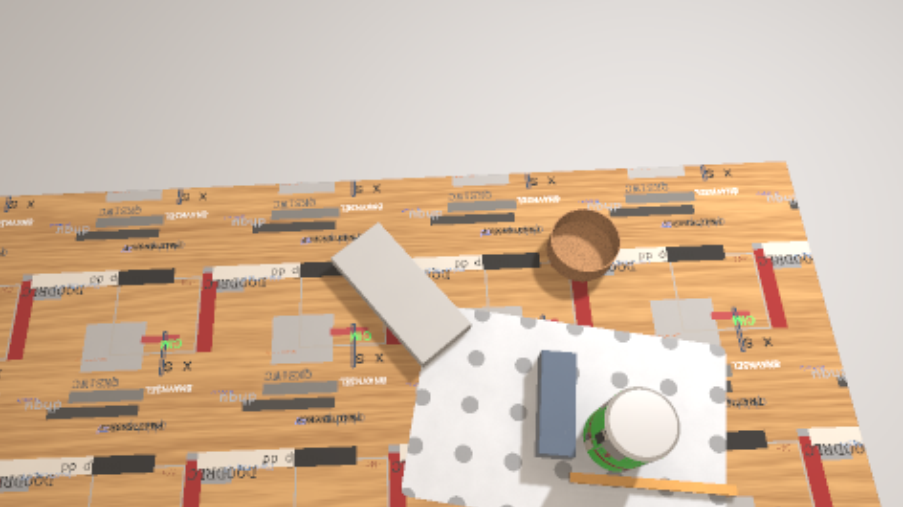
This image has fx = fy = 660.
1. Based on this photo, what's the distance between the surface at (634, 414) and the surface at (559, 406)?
10.0cm.
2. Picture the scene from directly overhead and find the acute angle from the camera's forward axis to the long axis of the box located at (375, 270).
44 degrees.
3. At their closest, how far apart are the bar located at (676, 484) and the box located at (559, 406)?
1.3cm.
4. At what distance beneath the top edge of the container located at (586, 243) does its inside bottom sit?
3.1cm.
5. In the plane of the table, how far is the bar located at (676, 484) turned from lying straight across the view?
3 degrees.
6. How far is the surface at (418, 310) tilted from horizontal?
0 degrees.
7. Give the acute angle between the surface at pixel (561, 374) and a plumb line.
90 degrees.
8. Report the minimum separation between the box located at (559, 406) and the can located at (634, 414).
1.3cm.
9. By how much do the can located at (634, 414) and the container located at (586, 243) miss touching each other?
15.7cm.
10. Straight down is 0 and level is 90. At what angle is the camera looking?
24 degrees.
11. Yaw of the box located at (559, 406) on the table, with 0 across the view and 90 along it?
86 degrees.
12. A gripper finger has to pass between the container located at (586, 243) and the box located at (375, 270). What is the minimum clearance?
13.3cm.
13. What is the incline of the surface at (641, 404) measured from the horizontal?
0 degrees.
